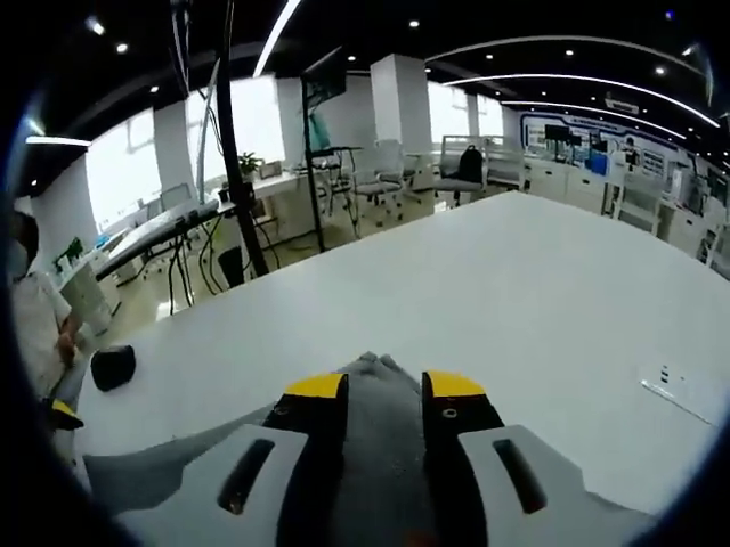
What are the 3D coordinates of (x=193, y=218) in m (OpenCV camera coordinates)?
(-0.282, -0.073, 0.287)

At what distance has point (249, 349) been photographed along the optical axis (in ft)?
0.679

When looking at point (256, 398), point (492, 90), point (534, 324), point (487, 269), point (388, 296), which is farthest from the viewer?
point (492, 90)

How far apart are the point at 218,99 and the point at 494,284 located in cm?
63.2

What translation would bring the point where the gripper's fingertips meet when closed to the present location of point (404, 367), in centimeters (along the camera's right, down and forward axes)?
(1.0, 2.6, 5.3)

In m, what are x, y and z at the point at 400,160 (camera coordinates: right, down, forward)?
(0.302, -1.353, 2.872)

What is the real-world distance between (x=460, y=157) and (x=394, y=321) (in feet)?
8.520

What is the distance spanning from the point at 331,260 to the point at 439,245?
0.560 feet

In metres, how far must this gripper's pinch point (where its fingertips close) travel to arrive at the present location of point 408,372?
0.057

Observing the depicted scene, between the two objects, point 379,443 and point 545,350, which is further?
point 545,350

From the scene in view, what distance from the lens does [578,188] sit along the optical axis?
155.4 cm

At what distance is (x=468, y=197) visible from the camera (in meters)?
2.772

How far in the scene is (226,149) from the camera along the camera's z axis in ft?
1.353

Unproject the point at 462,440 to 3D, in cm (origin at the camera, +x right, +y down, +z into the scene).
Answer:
(2.6, 5.2, 5.5)

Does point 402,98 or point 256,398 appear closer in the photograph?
point 256,398

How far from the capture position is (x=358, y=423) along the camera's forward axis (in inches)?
5.38

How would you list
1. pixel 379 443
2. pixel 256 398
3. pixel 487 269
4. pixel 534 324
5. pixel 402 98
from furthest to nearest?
pixel 402 98 > pixel 487 269 > pixel 534 324 > pixel 256 398 > pixel 379 443

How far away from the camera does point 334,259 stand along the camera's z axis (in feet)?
1.199

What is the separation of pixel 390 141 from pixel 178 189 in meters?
2.914

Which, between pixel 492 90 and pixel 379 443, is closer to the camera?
pixel 379 443

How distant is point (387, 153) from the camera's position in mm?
2941

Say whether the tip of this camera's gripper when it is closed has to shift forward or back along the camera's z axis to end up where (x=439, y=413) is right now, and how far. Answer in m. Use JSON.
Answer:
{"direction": "back", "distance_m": 0.054}

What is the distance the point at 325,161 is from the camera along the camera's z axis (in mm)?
1896

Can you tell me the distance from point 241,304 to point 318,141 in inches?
53.99

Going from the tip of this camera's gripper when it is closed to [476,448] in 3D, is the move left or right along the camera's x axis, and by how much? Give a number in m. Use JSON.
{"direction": "right", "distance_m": 0.017}

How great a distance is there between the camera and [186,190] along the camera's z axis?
2.328 meters

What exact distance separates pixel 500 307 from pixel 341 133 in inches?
183.16
